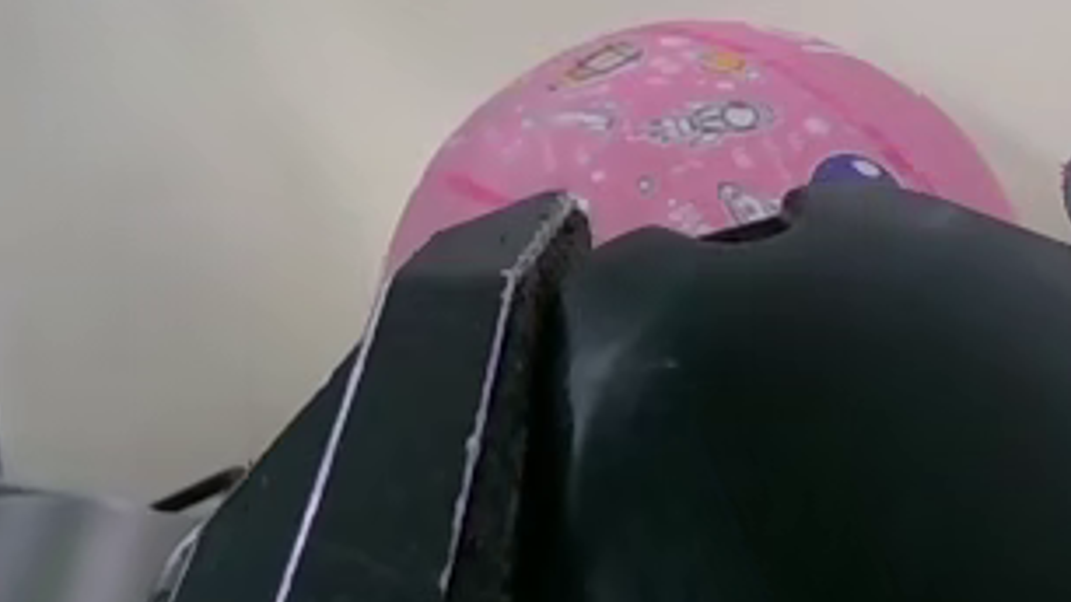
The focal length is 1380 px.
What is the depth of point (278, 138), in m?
0.59
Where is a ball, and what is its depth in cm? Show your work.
Position in the image: (677, 106)
Opposite edges: (435, 156), (941, 111)
Size in pixels = √((941 − 435)² + (156 − 111)²) = 508 px
Actual size ≈ 13.1 cm
Distance = focal length × actual size ÷ size in pixels = 1380 × 13.1 ÷ 508 = 35.6 cm
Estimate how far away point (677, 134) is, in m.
0.32
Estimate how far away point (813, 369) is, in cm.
7.4
